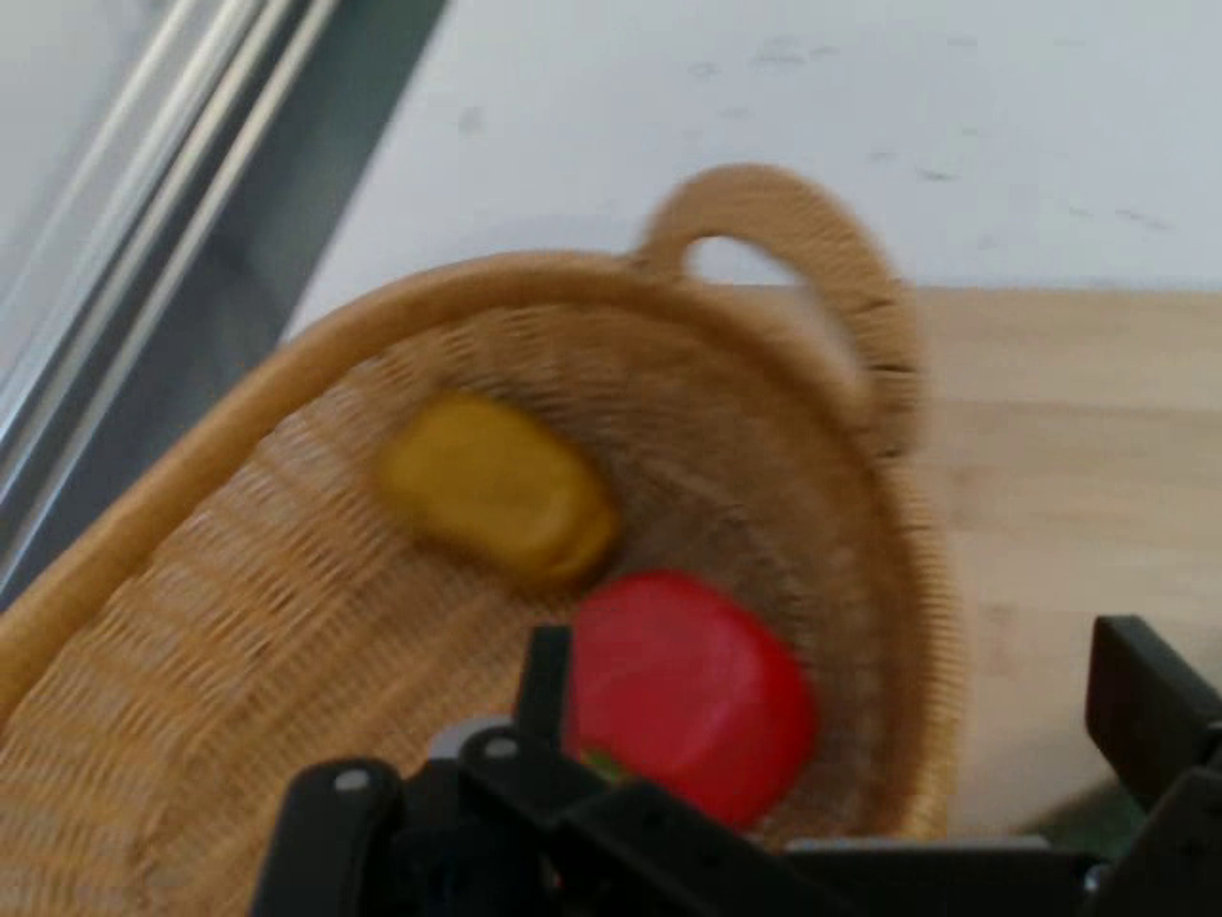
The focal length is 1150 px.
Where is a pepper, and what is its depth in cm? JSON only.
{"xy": [478, 476], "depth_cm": 38.5}
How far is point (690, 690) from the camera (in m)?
0.321
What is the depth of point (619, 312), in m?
0.391
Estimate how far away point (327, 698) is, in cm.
42.1
